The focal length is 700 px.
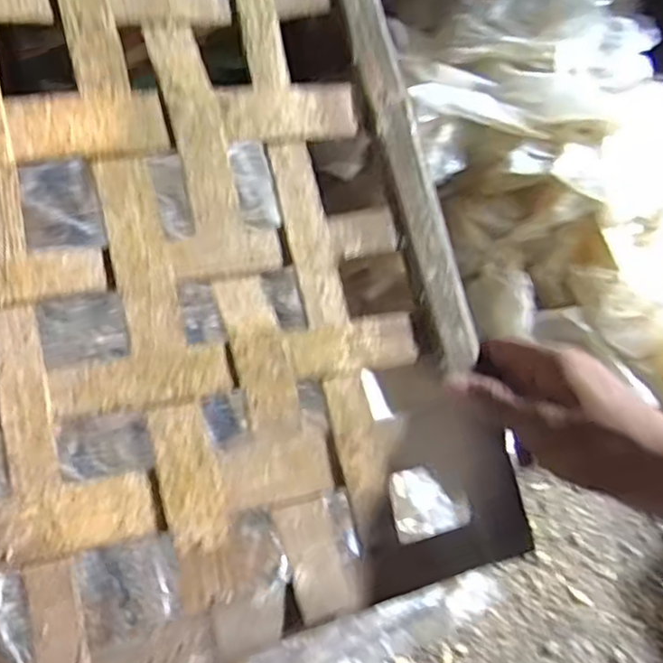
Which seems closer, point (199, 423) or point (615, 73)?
point (199, 423)

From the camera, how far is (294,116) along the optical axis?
1.372 feet

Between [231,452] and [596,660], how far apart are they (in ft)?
2.019

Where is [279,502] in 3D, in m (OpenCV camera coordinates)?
(-0.028, 0.089, 0.357)

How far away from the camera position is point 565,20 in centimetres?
90.0

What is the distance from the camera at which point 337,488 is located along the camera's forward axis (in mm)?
368

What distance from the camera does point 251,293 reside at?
1.252 feet

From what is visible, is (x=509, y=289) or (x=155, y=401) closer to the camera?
(x=155, y=401)

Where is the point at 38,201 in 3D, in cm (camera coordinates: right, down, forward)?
(-27.5, -12.0, 63.2)

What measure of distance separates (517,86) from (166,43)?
0.600 m

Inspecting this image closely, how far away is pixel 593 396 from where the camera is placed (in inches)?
14.27

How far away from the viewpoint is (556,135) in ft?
3.136

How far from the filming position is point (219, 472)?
1.140ft

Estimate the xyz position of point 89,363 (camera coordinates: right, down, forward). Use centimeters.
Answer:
(-12.2, 1.6, 34.0)

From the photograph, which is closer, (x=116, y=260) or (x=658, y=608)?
(x=116, y=260)

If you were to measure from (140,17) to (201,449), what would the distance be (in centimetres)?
25.1

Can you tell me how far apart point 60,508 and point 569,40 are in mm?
857

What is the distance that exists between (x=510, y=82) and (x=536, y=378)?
612 millimetres

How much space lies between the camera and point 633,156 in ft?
3.141

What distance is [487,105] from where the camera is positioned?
2.840ft

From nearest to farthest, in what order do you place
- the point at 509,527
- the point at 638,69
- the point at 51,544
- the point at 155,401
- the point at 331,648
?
the point at 51,544
the point at 155,401
the point at 509,527
the point at 331,648
the point at 638,69

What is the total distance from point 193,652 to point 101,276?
0.190 metres

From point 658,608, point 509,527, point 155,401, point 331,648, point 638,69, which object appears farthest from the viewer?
point 638,69
